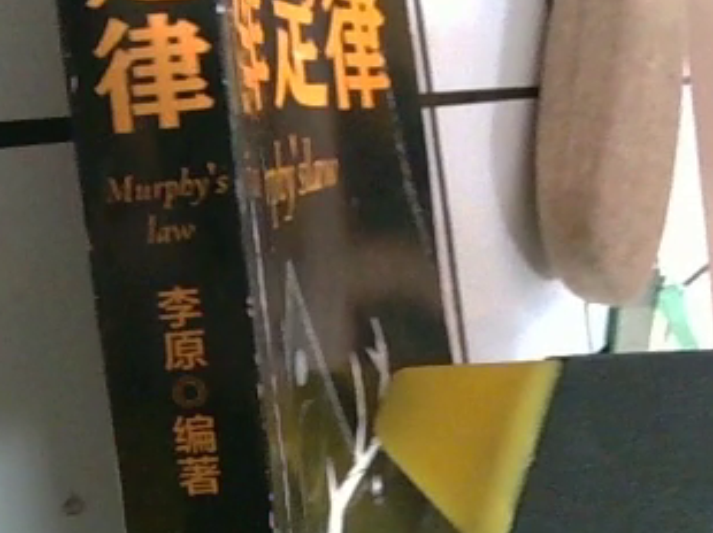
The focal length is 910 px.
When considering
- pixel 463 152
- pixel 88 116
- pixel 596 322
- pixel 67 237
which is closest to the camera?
pixel 88 116

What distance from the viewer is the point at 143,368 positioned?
0.07m

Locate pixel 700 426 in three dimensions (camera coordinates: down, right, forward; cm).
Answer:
(2.6, 5.5, 14.8)

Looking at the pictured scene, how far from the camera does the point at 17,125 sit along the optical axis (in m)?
0.14

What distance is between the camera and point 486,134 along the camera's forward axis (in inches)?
10.85

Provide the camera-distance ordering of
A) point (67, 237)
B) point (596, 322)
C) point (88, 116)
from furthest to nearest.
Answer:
point (596, 322), point (67, 237), point (88, 116)

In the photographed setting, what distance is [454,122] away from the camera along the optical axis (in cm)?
25.8

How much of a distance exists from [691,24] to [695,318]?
0.577 feet

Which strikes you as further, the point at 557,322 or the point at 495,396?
the point at 557,322

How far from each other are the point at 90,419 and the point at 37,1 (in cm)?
6.7

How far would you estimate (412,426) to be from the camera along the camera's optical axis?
0.569 feet

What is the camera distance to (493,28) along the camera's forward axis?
0.28 m

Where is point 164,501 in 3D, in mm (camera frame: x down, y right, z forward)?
(19, -15, 71)

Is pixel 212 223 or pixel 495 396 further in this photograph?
pixel 495 396

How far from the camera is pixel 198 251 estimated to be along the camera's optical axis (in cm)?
6.8

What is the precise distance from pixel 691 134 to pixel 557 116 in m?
0.23

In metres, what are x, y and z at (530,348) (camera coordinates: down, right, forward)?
(0.026, 0.055, 0.294)

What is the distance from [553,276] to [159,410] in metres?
0.26

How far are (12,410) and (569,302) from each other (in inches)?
9.04

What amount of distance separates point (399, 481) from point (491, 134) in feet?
0.43

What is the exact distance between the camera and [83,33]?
66mm

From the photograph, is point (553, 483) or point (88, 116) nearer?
point (88, 116)

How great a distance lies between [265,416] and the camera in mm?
70
